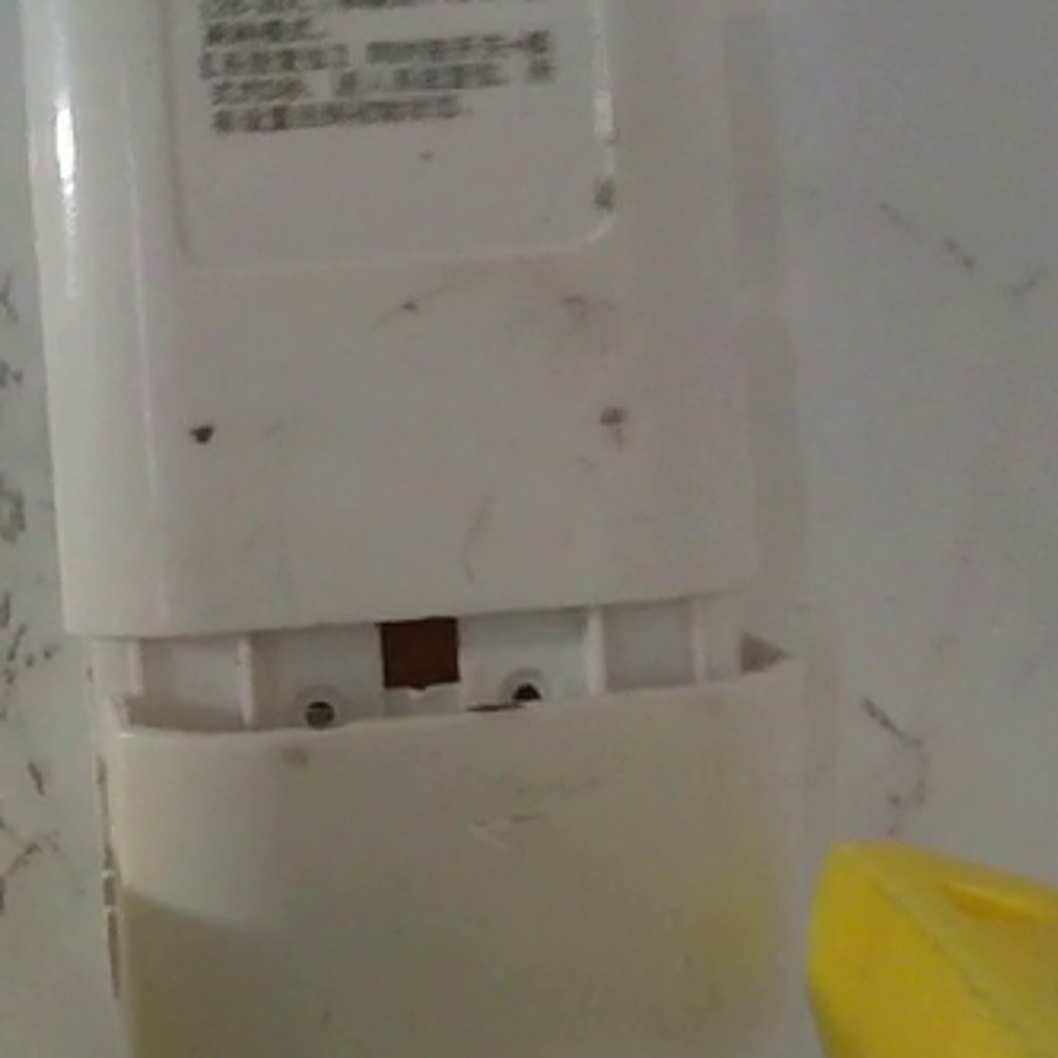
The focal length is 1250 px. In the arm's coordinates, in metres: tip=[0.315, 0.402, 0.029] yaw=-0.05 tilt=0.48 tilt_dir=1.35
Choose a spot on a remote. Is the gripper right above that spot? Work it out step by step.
Remote: at (376, 281)
Going straight down, the gripper lands at: (382, 899)
Gap right in the picture ≈ 0.000 m
Gap up in the picture ≈ 0.046 m
Picture right, in the arm's axes = (cos(yaw), sin(yaw)) = (cos(-0.05), sin(-0.05)) = (0.999, -0.050)
Picture up, in the arm's axes = (-sin(yaw), cos(yaw)) = (0.050, 0.999)
Move = gap right * picture right + gap up * picture up = 0.000 * (0.999, -0.050) + 0.046 * (0.050, 0.999) = (0.002, 0.046) m
Target = tip + move = (0.315, 0.402) + (0.002, 0.046) = (0.317, 0.448) m
Distance to move = sqrt(0.002^2 + 0.046^2) = 0.046 m
Lined up (within 0.02 m)? 0.046 >= 0.02, so no
